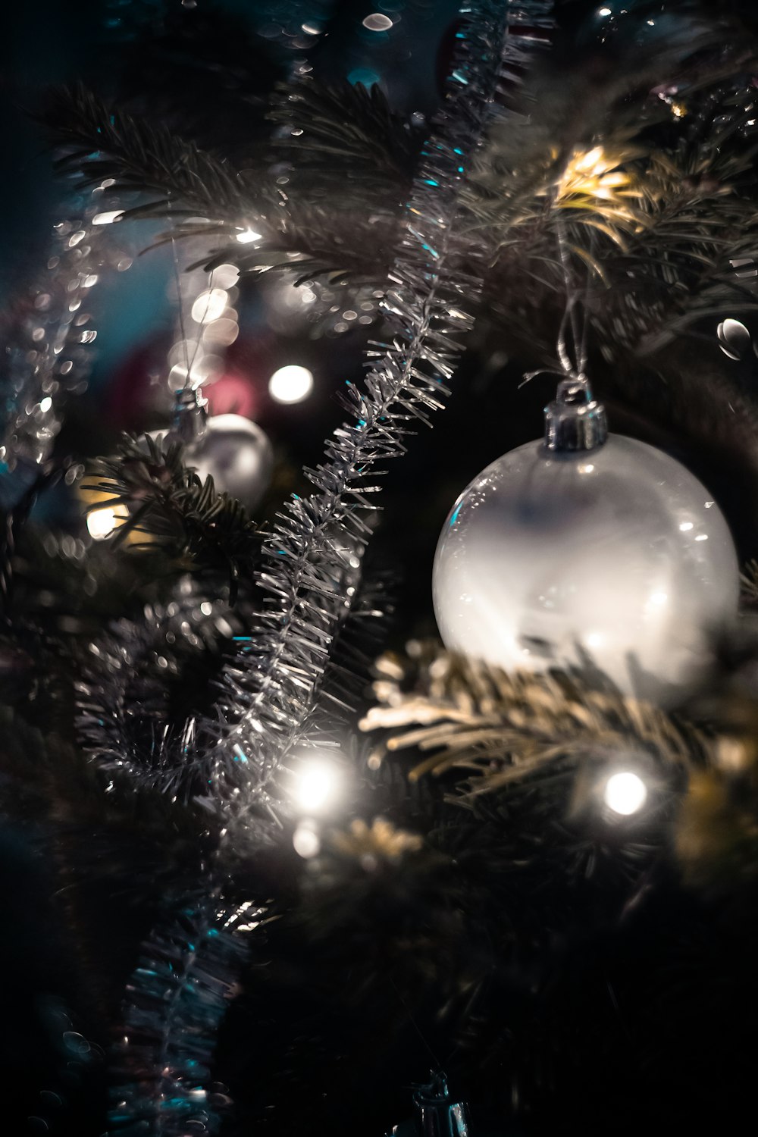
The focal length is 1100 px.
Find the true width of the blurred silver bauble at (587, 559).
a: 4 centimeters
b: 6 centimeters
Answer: b: 6 centimeters
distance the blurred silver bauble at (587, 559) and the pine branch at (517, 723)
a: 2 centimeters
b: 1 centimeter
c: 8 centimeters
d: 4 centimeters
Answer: d: 4 centimeters
